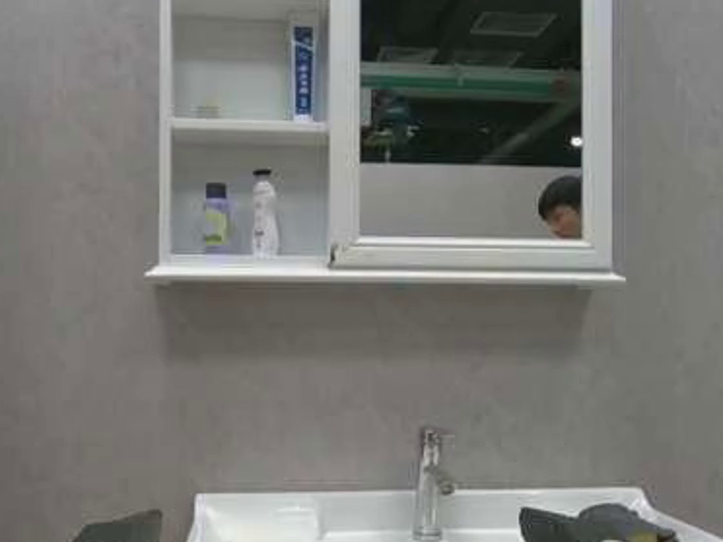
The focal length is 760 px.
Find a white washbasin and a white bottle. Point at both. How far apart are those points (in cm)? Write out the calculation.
White washbasin: pixel (341, 541), depth ≈ 128.1 cm
White bottle: pixel (263, 193), depth ≈ 126.1 cm
Gap in the image plane ≈ 59.6 cm
Depth gap = 128.1 - 126.1 = 2.0 cm
Distance = sqrt(gap in the image plane^2 + depth gap^2) = sqrt(59.6^2 + 2.0^2) = 59.6 cm
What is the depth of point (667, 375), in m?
1.402
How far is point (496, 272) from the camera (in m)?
1.257
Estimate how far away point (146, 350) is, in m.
1.328
